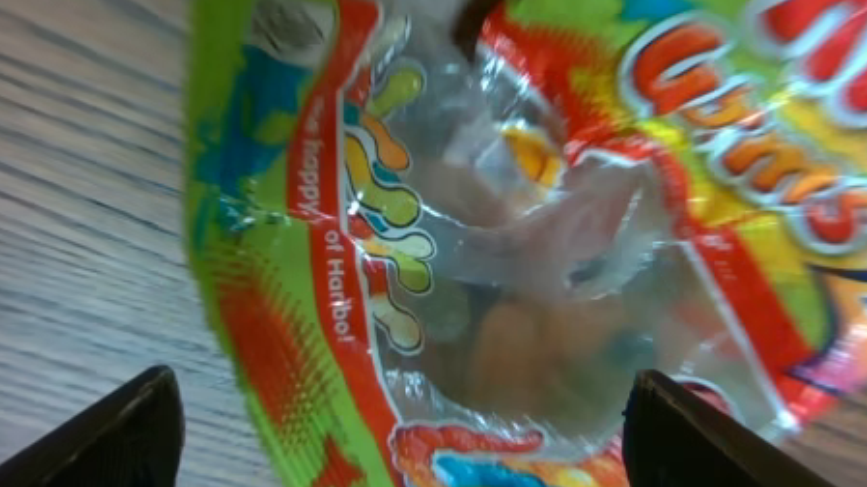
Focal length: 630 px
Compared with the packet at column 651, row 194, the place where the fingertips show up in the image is lower.
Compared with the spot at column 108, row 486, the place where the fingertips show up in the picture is higher.
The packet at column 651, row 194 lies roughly 64 mm from the fingertips.
